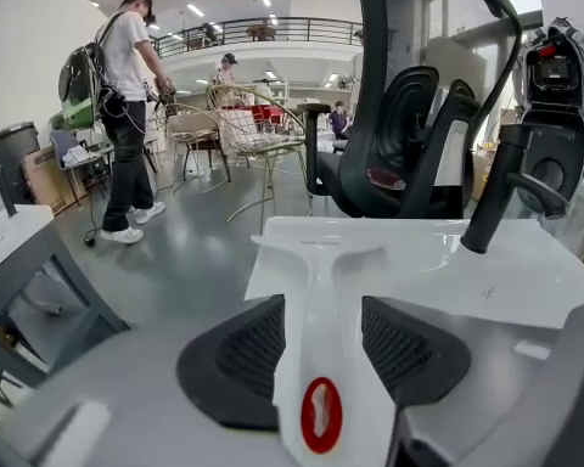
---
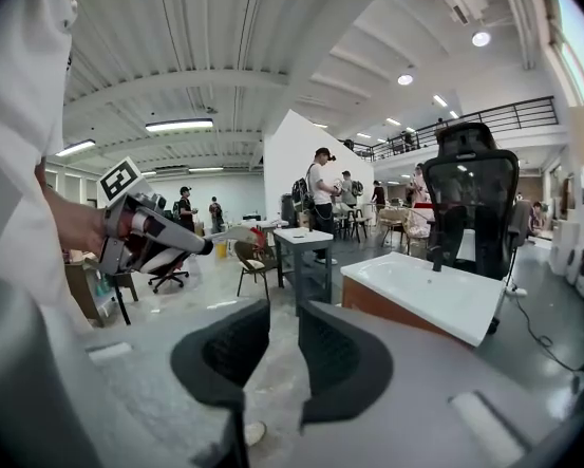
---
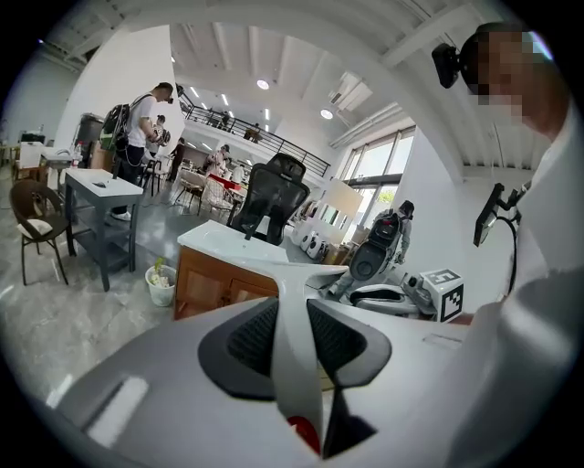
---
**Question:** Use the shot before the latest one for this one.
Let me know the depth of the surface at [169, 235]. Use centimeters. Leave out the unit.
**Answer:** 17.2

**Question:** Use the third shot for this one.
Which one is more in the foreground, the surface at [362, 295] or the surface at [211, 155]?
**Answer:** surface at [362, 295]

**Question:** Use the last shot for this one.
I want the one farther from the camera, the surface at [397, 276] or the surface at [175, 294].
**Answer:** surface at [397, 276]

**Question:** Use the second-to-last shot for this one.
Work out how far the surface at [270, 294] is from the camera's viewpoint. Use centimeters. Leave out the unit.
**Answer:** 198.0

